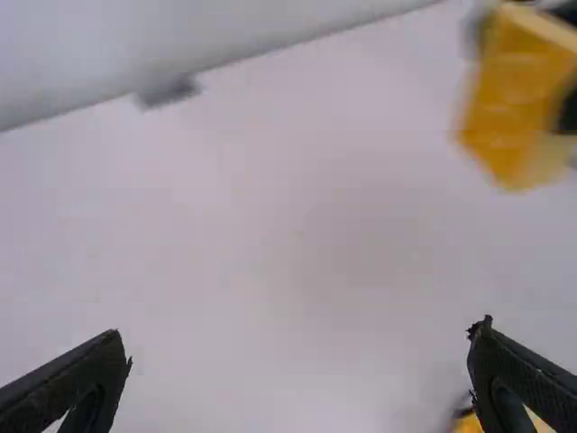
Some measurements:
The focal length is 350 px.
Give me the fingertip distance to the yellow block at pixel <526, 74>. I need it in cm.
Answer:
11.2
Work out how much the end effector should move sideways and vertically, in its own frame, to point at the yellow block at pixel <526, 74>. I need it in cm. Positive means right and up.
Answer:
(7.4, 6.5)
